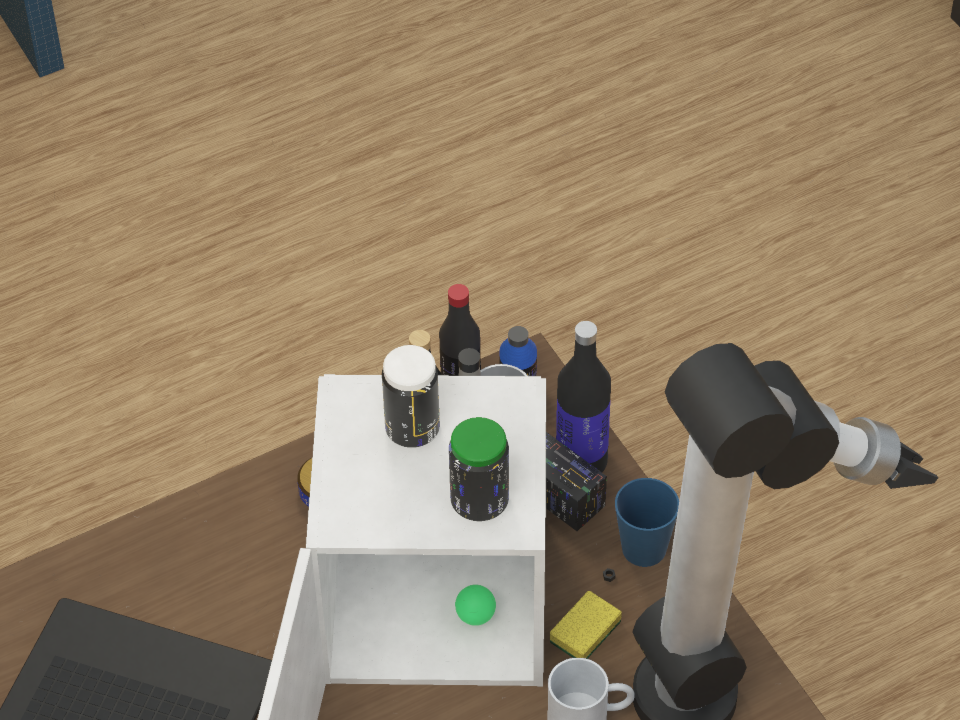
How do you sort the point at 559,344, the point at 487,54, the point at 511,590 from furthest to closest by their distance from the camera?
the point at 487,54 > the point at 559,344 > the point at 511,590

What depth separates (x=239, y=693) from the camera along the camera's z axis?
11.564 feet

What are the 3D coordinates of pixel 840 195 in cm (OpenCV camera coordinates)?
(70.7, -32.3, 505.3)

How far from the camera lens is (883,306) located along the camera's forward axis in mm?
4875

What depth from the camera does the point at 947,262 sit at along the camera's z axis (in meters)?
4.942

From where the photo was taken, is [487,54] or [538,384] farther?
[487,54]

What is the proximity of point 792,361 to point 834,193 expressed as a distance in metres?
0.436

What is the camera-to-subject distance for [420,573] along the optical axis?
364.3 cm

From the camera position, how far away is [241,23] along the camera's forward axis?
5374 millimetres

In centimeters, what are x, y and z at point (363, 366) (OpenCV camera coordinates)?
(-21.7, 1.2, 479.9)

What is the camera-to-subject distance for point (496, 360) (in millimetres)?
3900

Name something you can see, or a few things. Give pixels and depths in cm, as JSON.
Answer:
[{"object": "jar", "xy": [410, 396], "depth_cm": 329.5}]

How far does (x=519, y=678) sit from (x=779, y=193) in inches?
70.36

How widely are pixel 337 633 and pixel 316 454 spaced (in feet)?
1.067

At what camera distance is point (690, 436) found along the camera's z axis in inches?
121.04

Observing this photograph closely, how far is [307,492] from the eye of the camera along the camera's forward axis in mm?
3708

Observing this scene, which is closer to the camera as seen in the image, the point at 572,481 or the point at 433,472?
the point at 433,472

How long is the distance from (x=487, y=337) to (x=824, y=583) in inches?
31.83
